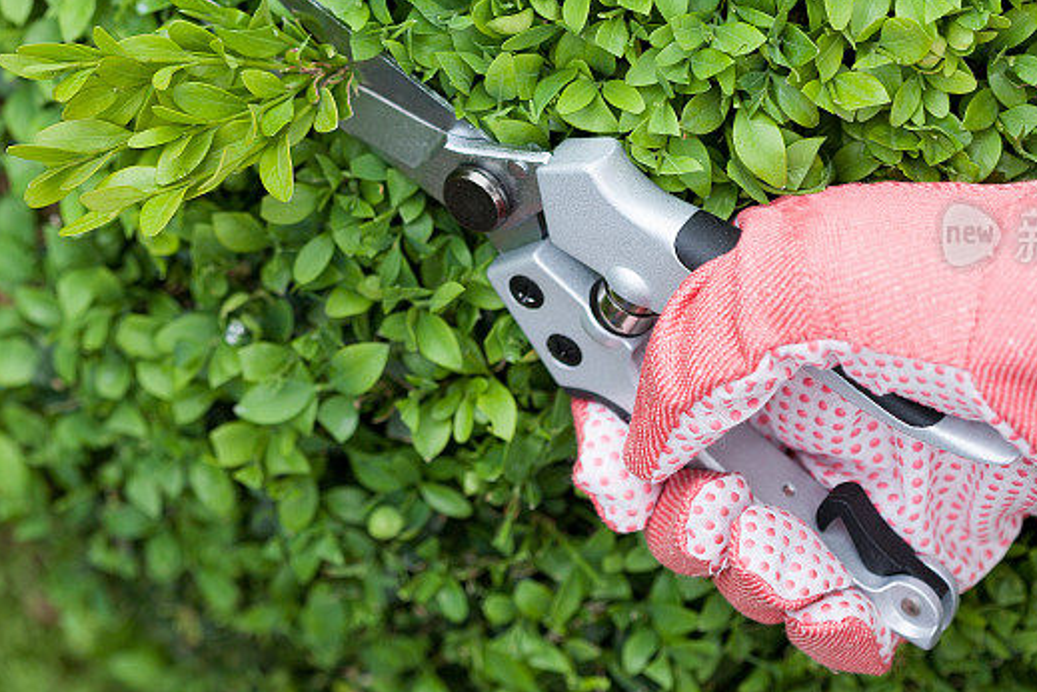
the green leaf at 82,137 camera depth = 410 millimeters.
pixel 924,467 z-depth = 437 millimeters.
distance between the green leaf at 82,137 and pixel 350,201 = 78 millimeters.
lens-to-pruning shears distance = 435 millimeters.
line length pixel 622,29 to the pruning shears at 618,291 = 56 millimeters.
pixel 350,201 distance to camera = 471 millimeters.
